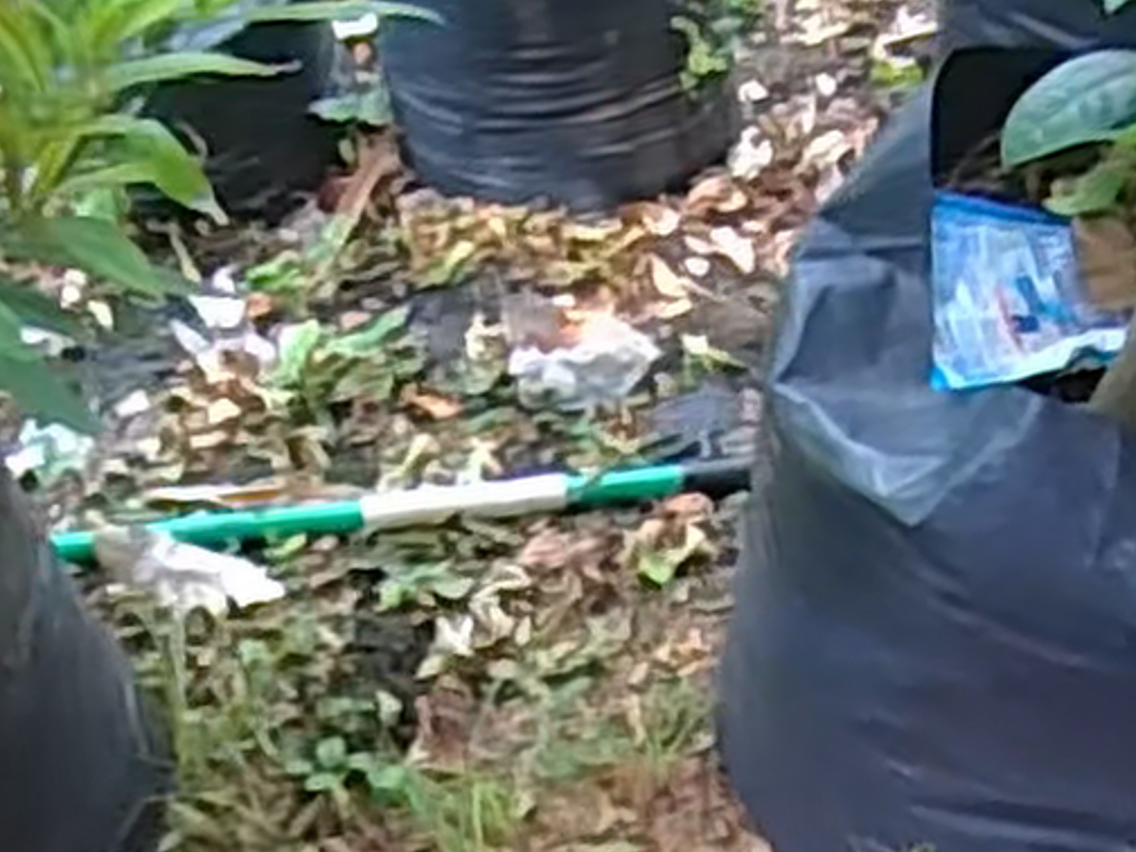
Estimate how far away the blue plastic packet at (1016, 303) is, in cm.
77.2
